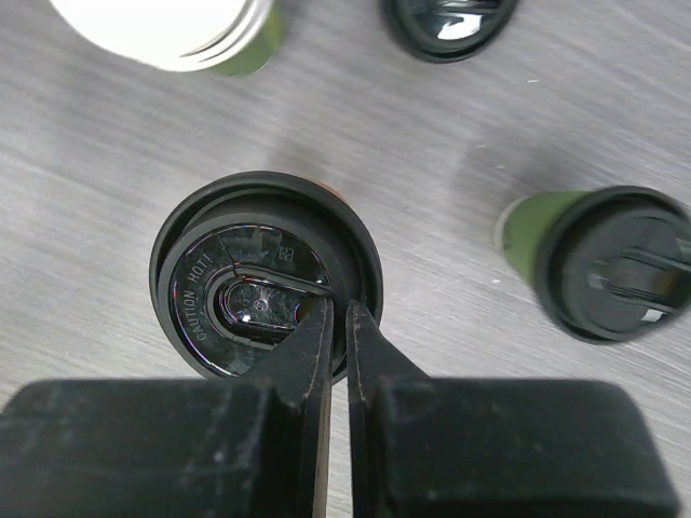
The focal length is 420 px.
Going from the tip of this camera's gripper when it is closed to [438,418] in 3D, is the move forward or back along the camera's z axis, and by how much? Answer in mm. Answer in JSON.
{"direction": "back", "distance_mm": 115}

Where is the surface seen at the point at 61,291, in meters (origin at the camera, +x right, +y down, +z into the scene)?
(-0.235, 0.027, 0.344)

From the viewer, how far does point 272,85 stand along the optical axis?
1.001 ft

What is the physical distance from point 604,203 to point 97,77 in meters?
0.341

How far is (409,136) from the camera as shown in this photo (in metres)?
0.315

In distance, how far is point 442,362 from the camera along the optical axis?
36.0 cm

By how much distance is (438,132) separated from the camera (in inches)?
12.35

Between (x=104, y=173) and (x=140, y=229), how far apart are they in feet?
0.162

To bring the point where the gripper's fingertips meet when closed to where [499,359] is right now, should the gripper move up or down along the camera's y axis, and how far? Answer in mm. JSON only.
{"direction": "down", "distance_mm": 69}

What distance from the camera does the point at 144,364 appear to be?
1.182 feet

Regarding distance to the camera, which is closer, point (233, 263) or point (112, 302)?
point (233, 263)

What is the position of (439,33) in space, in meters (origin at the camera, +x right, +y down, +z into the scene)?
(0.058, -0.141, 0.264)

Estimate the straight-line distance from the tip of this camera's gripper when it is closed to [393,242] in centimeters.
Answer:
19.2

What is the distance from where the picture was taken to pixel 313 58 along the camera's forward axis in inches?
11.84

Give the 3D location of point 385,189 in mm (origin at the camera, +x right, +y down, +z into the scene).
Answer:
(30, -53, 324)

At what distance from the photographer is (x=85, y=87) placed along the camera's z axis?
30.5 cm

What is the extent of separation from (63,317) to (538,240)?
368 millimetres

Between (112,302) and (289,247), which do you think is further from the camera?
(112,302)

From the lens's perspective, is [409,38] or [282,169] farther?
[282,169]

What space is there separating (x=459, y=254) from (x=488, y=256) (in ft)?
0.078

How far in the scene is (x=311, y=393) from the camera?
77 mm

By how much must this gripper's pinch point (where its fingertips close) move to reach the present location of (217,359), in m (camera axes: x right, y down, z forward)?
(-0.045, 0.019, 0.006)

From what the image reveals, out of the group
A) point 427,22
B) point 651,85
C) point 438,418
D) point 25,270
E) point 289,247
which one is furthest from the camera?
point 25,270

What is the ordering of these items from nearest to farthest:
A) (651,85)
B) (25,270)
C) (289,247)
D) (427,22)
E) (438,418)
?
1. (438,418)
2. (289,247)
3. (427,22)
4. (651,85)
5. (25,270)

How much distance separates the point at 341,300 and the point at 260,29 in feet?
0.514

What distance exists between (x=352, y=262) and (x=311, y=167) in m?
0.189

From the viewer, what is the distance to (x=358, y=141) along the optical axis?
0.315 metres
